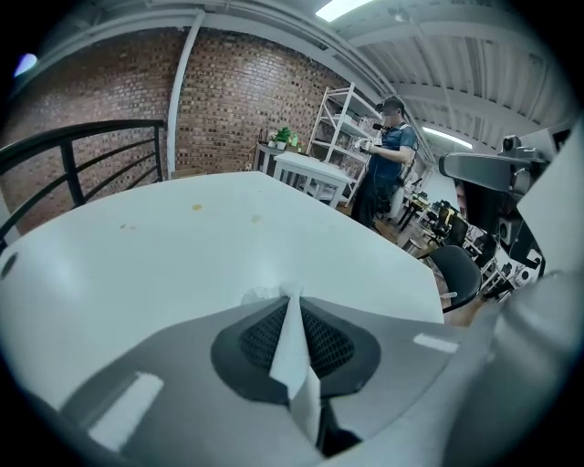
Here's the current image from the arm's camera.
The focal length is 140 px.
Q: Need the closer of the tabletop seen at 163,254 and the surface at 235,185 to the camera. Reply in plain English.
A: It's the tabletop seen at 163,254.
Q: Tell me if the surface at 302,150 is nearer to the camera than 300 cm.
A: Yes.
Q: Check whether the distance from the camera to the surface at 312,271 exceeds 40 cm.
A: No.
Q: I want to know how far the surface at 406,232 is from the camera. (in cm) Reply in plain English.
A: Maybe 269 cm.
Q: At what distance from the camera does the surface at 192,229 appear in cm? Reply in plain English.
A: Around 16 cm.
